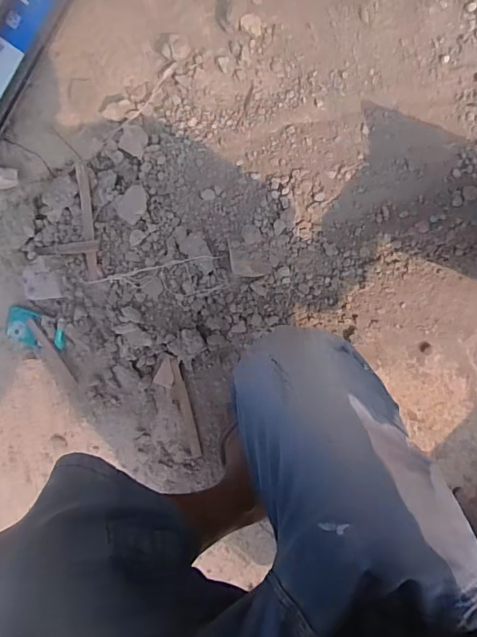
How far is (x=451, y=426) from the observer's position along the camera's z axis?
753 mm

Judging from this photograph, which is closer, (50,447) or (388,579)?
(388,579)

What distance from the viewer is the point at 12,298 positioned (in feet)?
2.782

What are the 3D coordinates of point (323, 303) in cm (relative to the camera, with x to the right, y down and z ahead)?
(14.1, -2.4, 74.8)

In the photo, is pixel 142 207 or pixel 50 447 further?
pixel 50 447

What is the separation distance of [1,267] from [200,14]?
0.559 m

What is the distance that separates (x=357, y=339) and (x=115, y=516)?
477 millimetres

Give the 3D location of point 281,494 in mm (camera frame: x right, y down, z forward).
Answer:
(46, 188, 482)

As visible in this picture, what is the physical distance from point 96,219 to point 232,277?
24.5cm

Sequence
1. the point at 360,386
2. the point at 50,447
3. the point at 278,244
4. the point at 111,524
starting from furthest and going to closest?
the point at 50,447 → the point at 278,244 → the point at 360,386 → the point at 111,524

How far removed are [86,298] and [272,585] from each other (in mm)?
538

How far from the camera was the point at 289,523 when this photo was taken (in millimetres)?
471

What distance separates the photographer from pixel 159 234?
741 millimetres

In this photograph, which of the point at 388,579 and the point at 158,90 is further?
the point at 158,90

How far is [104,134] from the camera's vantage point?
761mm

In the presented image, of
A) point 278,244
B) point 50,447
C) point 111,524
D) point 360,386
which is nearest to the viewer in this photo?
point 111,524

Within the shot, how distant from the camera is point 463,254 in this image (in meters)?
0.716

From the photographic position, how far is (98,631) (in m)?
0.362

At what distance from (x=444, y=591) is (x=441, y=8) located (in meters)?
0.789

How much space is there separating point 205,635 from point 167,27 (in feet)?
2.757

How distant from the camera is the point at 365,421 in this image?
0.466 m

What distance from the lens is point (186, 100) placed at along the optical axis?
0.745 meters

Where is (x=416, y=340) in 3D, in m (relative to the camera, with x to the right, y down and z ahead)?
(0.293, 0.036, 0.742)
